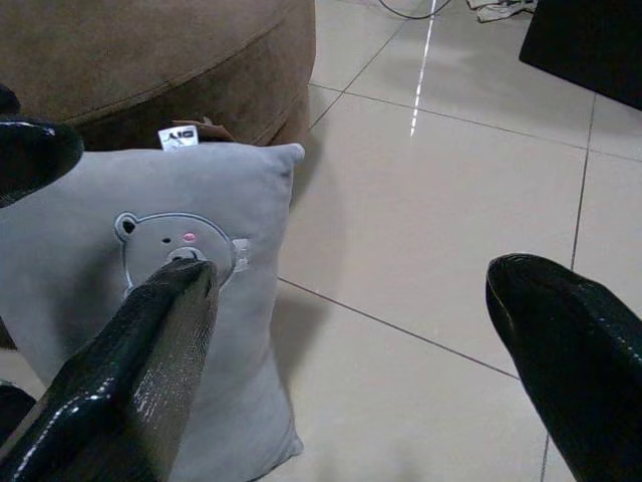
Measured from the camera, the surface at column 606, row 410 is 6.5 centimeters away.
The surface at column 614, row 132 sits 88.5 centimeters from the camera.
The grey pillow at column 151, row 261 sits 30.2 centimeters from the camera.
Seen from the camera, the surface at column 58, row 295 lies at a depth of 30.7 centimeters.
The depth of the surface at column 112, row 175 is 30.4 centimeters.
